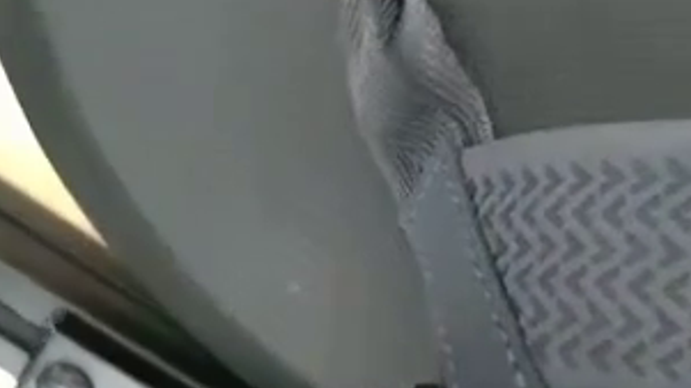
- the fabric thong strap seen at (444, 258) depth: 10.3 centimetres
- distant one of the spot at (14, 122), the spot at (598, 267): The spot at (14, 122)
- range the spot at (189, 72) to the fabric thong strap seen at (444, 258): 5.1 centimetres
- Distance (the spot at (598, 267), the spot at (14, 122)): 9.6 centimetres
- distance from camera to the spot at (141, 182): 12.8 centimetres
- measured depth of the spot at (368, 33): 11.0 centimetres
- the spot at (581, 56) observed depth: 10.9 centimetres
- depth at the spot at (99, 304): 12.7 centimetres
